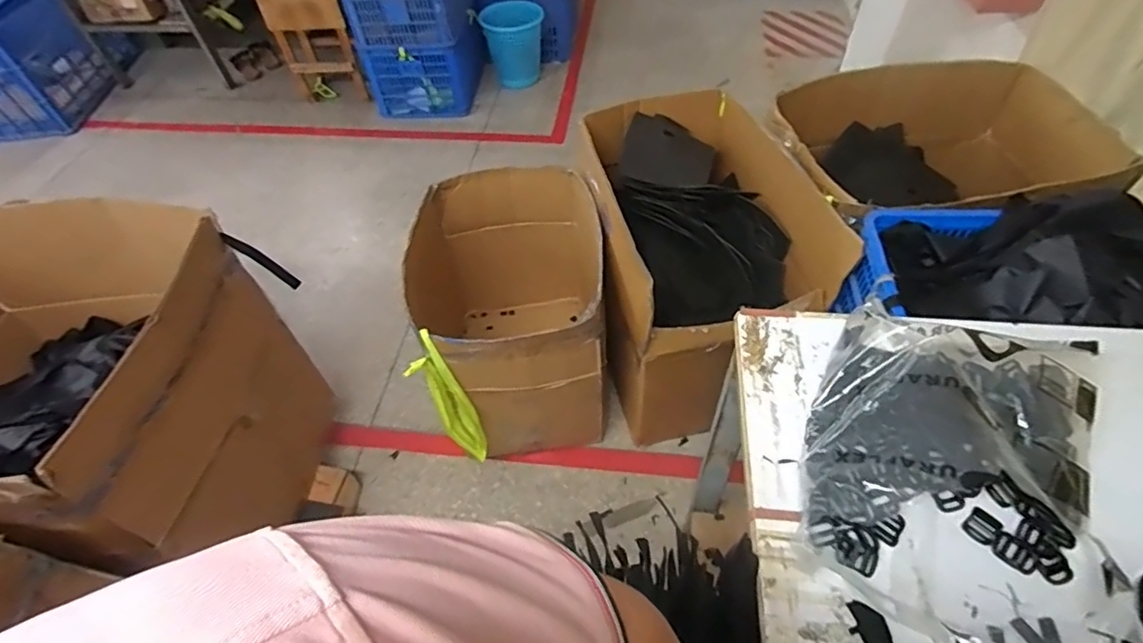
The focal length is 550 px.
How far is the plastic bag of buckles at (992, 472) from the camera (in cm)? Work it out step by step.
Endpoints: (799, 474), (1092, 474)
Physical span ≈ 28.4 cm
Span in pixels = 1092 - 799 = 293 px
Depth = focal length · physical span / span in pixels = 550 · 28.4 / 293 = 53.3 cm
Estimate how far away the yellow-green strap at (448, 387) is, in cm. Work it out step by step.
Endpoints: (418, 337), (488, 450)
Physical span ≈ 27.9 cm
Span in pixels = √((488 - 418)² + (450 - 337)²) = 133 px
Depth = focal length · physical span / span in pixels = 550 · 27.9 / 133 = 115.4 cm
